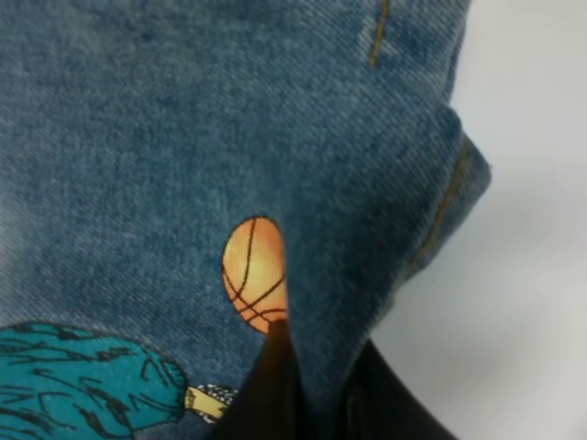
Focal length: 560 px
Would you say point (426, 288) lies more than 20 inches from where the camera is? Nope
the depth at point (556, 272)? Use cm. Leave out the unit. 28.2
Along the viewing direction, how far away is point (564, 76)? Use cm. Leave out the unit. 25.2
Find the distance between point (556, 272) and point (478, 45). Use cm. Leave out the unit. 12.3
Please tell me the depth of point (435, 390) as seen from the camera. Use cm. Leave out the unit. 27.9
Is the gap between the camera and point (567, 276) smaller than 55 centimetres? Yep
